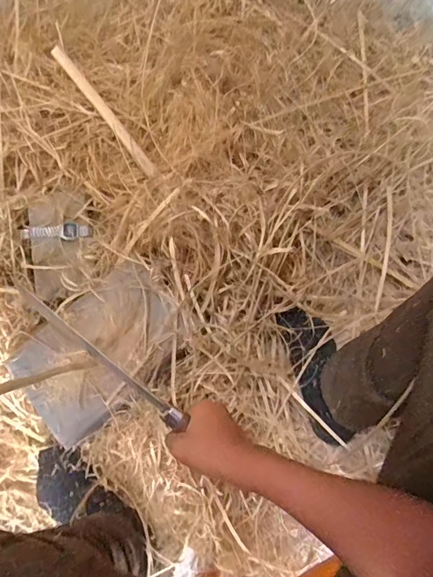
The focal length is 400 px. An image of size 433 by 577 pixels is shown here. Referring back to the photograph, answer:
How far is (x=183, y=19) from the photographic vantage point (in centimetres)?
76.7

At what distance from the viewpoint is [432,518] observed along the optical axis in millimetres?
329

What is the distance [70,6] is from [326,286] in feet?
2.853

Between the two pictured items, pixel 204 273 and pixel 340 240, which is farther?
pixel 340 240

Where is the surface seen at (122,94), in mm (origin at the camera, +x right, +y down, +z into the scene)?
(-191, -395, 814)

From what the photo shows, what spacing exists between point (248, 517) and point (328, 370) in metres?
0.263

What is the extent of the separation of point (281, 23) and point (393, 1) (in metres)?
0.242

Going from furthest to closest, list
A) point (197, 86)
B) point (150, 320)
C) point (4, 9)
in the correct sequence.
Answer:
point (4, 9) > point (197, 86) > point (150, 320)

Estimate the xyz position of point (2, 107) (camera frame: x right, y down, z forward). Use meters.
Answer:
(-0.402, -0.340, 0.752)

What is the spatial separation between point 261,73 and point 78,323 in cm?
54.9

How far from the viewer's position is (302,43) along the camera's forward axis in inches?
30.61

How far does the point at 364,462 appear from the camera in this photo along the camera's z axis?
26.46 inches

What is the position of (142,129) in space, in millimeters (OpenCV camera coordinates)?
(-146, -313, 790)

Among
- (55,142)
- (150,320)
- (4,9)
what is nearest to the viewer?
(150,320)

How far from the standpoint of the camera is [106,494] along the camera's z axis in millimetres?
617

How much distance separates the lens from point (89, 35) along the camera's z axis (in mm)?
887

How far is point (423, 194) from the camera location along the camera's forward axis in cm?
77.1

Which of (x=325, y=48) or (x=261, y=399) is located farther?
(x=325, y=48)

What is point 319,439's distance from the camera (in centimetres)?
68.3

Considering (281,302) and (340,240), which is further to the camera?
(340,240)

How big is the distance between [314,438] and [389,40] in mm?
790

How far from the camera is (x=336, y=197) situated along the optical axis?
0.766 meters

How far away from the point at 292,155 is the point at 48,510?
0.729 m
